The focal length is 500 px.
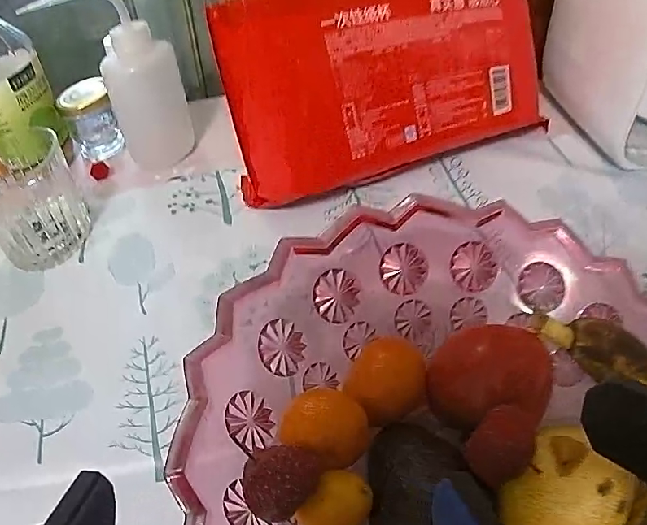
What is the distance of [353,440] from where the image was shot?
21.3 centimetres

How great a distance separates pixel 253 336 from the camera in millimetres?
242

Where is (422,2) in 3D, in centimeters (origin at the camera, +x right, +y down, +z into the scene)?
(7.6, -19.2, 32.8)

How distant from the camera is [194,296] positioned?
328 mm

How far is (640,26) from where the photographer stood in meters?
0.32

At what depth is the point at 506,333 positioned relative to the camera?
0.755ft

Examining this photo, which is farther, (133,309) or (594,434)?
(133,309)

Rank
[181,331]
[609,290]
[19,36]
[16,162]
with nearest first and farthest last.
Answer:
[609,290] → [181,331] → [19,36] → [16,162]

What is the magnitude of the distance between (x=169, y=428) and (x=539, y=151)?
395mm

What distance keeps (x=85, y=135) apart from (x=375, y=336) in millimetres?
325

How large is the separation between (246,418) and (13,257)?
0.25m

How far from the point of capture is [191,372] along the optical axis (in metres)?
0.21

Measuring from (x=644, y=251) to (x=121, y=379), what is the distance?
0.41 m

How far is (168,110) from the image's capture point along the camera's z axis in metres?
0.39

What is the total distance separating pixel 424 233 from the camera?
0.934ft

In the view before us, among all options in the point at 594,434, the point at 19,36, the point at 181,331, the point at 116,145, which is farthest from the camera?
the point at 116,145

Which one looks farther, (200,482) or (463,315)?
(463,315)

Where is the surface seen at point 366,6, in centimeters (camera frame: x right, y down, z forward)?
(3.3, -17.7, 31.2)

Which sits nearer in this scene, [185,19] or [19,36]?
[19,36]

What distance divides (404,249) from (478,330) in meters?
0.07

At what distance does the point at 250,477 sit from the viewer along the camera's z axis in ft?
0.62

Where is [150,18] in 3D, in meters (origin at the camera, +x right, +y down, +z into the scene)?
(-0.169, -0.264, 0.459)

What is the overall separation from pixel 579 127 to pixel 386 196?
0.25m
